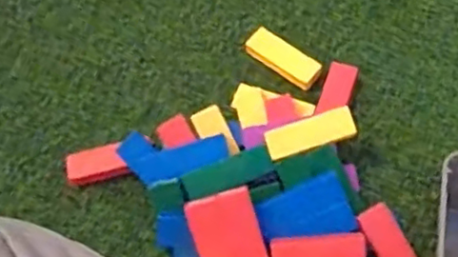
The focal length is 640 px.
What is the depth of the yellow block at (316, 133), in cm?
61.7
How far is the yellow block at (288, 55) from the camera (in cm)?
71.4
